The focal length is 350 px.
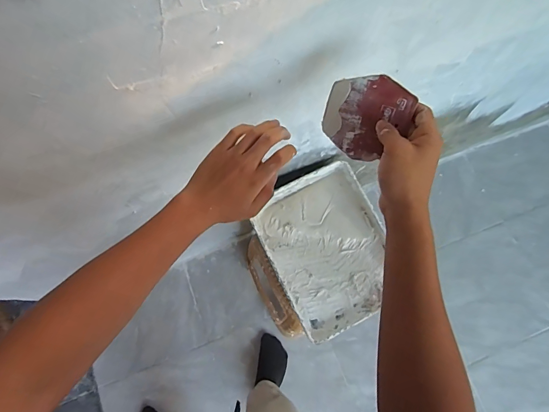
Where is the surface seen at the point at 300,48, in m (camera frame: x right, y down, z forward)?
(0.033, -0.197, 0.441)

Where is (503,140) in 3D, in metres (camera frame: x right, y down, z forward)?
(0.864, -0.249, 1.332)

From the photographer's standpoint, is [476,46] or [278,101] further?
[476,46]

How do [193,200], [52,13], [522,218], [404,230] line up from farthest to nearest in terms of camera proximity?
1. [522,218]
2. [193,200]
3. [404,230]
4. [52,13]

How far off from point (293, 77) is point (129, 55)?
222 millimetres

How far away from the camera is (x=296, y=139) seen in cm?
68.6

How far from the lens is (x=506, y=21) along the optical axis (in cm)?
56.1

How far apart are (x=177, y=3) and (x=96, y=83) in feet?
0.41

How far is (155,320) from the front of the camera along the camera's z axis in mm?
1244

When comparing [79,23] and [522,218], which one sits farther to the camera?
[522,218]

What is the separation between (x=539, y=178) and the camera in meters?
1.32

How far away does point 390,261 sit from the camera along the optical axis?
1.203 feet

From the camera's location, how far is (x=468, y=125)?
1042mm

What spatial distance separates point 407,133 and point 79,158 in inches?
16.77

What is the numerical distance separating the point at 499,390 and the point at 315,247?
0.89m

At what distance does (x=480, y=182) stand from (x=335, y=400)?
3.119ft

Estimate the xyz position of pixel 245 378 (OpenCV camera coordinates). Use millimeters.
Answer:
(-95, 574, 1175)

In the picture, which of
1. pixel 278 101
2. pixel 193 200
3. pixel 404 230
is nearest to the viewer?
pixel 404 230

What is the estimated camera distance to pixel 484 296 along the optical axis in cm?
121.9

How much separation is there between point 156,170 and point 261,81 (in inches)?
9.88

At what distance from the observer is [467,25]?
532 mm

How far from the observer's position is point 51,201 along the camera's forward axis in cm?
56.9
